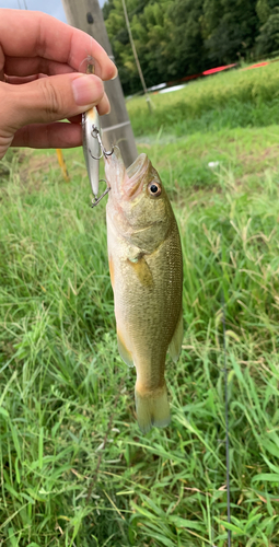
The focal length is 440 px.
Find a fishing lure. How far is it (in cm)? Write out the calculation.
Pixel: (93, 143)
Edges: (89, 56), (96, 204)
Apparent size = √((96 − 89)² + (204 − 56)²) = 148 px
True size ≈ 8.4 cm
Distance from the camera = focal length × true size / apparent size = 440 × 8.4 / 148 = 25.0 cm
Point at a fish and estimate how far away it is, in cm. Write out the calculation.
Pixel: (144, 279)
Edges: (138, 156), (158, 426)
Apparent size = √((158 − 138)² + (426 − 156)²) = 271 px
True size ≈ 16.0 cm
Distance from the camera = focal length × true size / apparent size = 440 × 16.0 / 271 = 26.0 cm
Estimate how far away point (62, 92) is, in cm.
27.1
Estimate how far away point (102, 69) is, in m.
0.317
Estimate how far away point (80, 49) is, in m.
0.339
